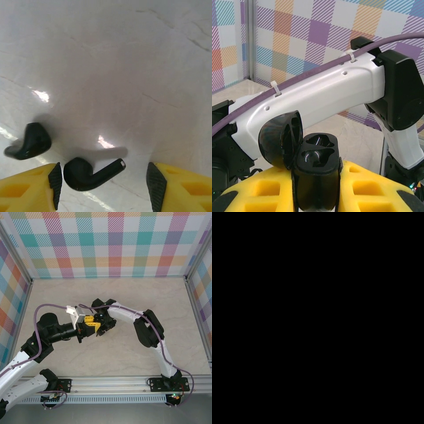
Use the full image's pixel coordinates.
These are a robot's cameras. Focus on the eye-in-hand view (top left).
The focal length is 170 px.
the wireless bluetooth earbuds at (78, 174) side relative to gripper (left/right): left
